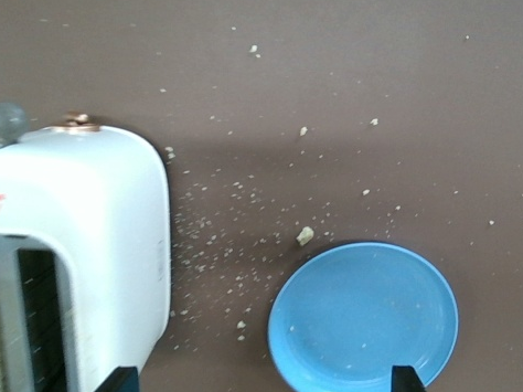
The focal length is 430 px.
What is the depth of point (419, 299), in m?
0.454
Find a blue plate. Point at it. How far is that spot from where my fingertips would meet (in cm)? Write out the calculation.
Where the fingertips would meet: at (266, 375), depth ≈ 16.4 cm
Blue plate: at (362, 324), depth ≈ 46.2 cm
Ahead = object depth - fingertip depth = 46.2 - 16.4 = 29.8 cm
Right of the fingertips ≈ 8.5 cm
Down from the fingertips ≈ 5.7 cm
Straight-line distance = √(ahead² + right² + down²) = √(29.8² + 8.5² + 5.7²) = 31.5 cm
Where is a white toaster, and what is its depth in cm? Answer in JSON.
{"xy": [59, 264], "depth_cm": 26.9}
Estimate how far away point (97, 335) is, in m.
0.284
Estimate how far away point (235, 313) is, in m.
0.459
